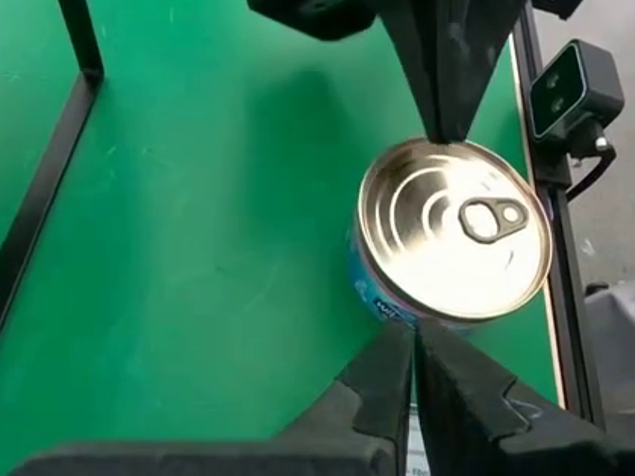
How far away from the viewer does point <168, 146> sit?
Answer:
237mm
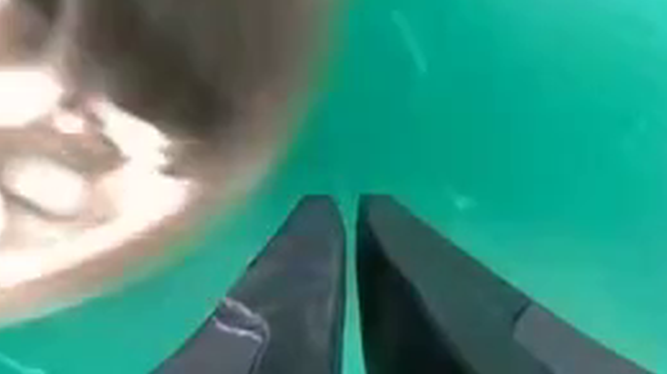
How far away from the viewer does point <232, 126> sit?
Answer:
135mm
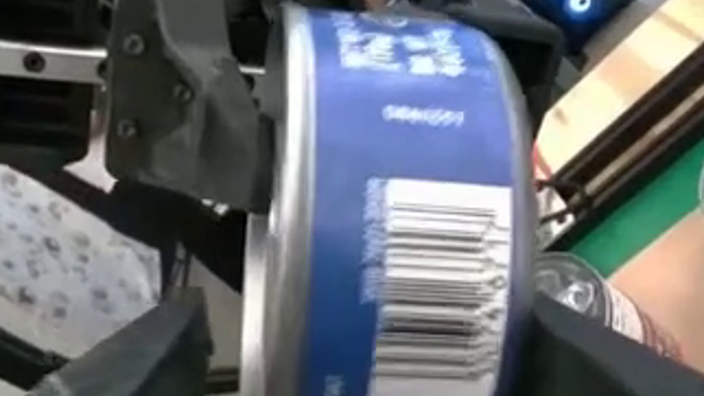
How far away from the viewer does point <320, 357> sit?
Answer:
90mm
